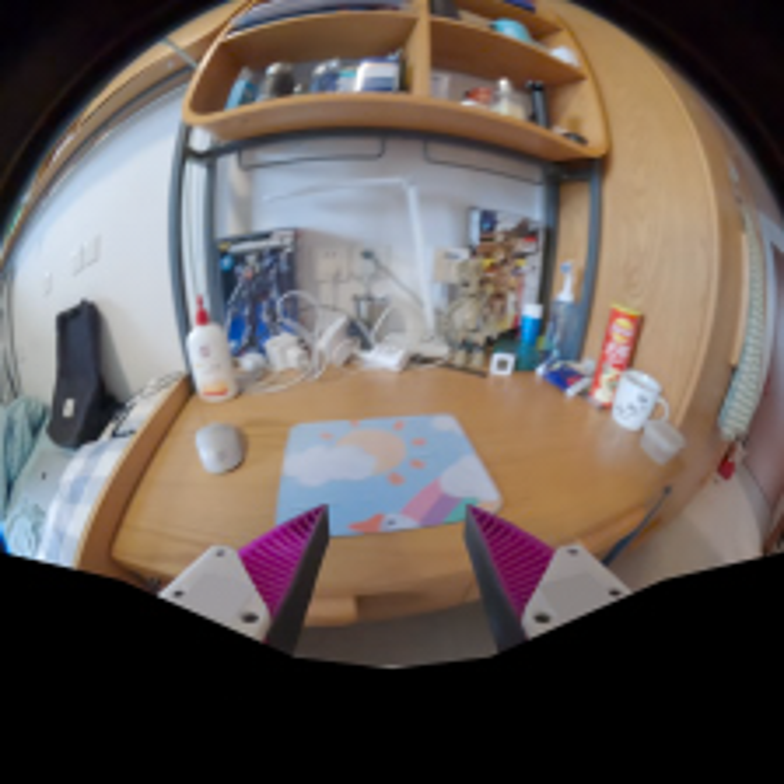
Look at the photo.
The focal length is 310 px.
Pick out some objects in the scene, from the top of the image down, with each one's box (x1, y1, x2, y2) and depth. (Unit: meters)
white bottle with red nozzle: [186, 298, 238, 402]; 0.397 m
red chip can: [588, 304, 640, 410]; 0.393 m
white power strip: [357, 343, 410, 371]; 0.556 m
white mug: [612, 371, 668, 430]; 0.345 m
blue mouse pad: [276, 413, 500, 536]; 0.303 m
white computer mouse: [196, 424, 245, 472]; 0.295 m

